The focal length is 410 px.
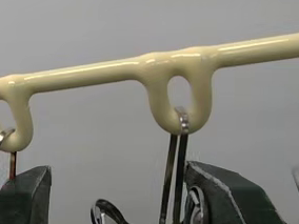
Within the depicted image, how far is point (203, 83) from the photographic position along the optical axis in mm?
121

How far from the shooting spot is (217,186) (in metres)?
0.09

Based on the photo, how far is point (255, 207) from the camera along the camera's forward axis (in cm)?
7.8

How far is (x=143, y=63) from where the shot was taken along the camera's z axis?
11.0 cm

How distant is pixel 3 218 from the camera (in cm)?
7.0

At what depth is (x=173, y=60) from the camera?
10.8 cm

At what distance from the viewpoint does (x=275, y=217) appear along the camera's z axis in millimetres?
76

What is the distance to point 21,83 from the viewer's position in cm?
11.6

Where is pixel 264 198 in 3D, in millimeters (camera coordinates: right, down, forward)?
(21, 16, 81)

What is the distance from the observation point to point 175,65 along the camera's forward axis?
0.348 ft
